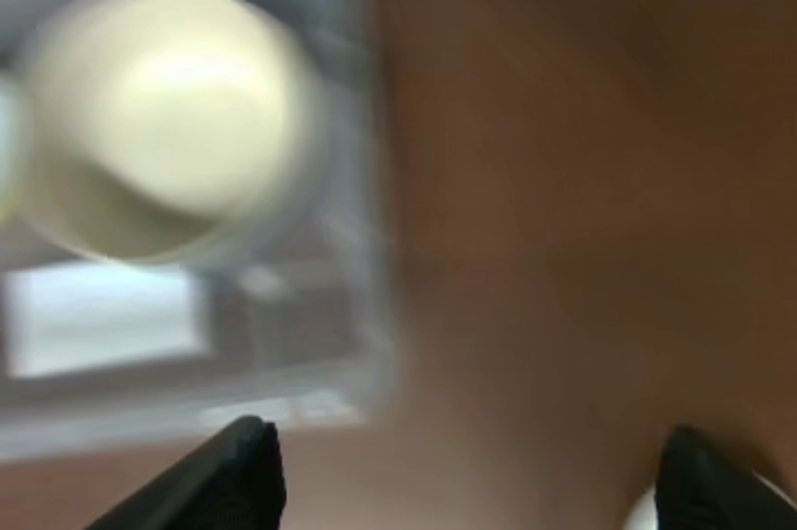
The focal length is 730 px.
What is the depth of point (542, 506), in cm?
46.5
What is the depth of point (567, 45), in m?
0.52
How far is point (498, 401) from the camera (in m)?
0.48
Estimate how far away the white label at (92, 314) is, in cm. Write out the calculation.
Physical span ≈ 13.2 cm
Edge pixels: (6, 325), (202, 302)
Span in the image = √((202 − 6)² + (325 − 302)²) = 197 px
Distance = focal length × physical span / span in the image = 730 × 13.2 / 197 = 48.9 cm
